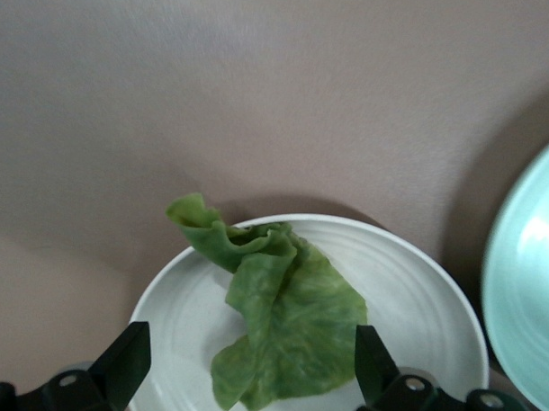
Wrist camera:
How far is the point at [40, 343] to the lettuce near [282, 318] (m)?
0.165
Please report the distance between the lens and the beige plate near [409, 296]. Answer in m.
0.191
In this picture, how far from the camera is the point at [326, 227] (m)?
0.177
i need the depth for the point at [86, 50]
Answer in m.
0.182
